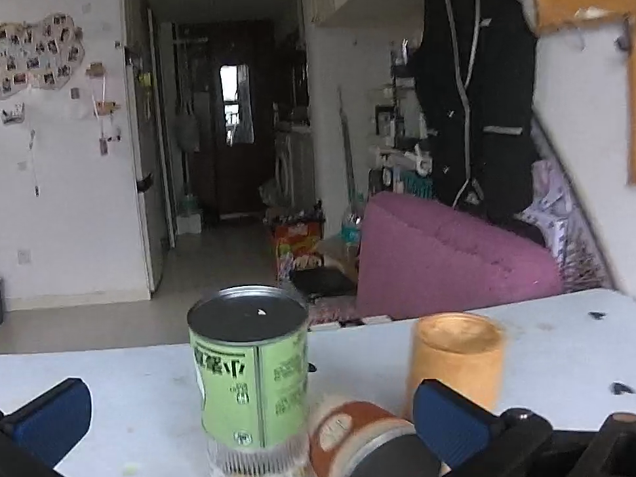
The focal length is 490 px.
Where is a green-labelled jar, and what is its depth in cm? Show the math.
Pixel: (254, 394)
Edges: (200, 401), (308, 398)
Span in the image = √((308 - 200)² + (401 - 398)²) = 108 px
True span ≈ 6.6 cm
Depth = focal length · true span / span in the image = 490 · 6.6 / 108 = 29.9 cm
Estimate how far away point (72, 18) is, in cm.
224.5
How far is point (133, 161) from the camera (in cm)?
251.5
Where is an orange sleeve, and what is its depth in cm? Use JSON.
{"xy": [362, 450], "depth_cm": 27.0}
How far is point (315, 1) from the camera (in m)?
2.23
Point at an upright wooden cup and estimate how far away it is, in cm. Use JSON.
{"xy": [457, 365], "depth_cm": 28.9}
